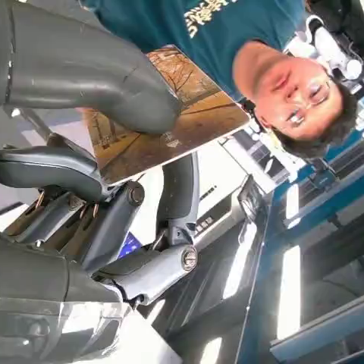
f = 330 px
The camera sees pixel (331, 327) at a depth of 230cm.
Comparing how far pixel (354, 27) and pixel (268, 312) are from the camera, the nearer is pixel (354, 27).
Seen from the camera, pixel (303, 275) lies at a depth of 355cm.
Depth-wise, pixel (231, 187) exceeds pixel (359, 285) by 380cm.
